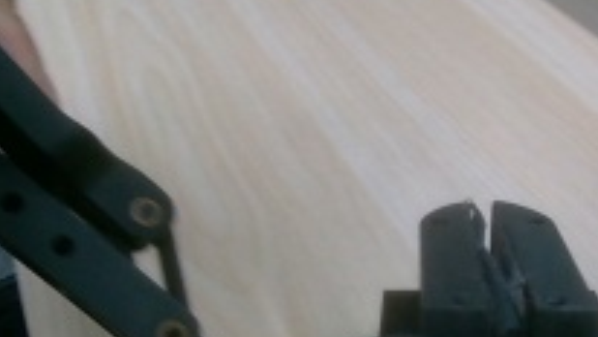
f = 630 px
what is distance of the surface at x=436, y=143 to the camera
A: 21.0 cm
B: 43.1 cm
A: 21.0 cm

which one closer to camera, the surface at x=195, y=100 or the surface at x=593, y=184?
A: the surface at x=593, y=184
B: the surface at x=195, y=100
A: the surface at x=593, y=184

Distance of the surface at x=100, y=56 from the lens?
A: 49.9 cm
B: 149.7 cm
C: 86.5 cm
D: 28.8 cm
D: 28.8 cm

More than 45 cm between the camera and the surface at x=97, y=111?
A: Yes
B: No
B: No

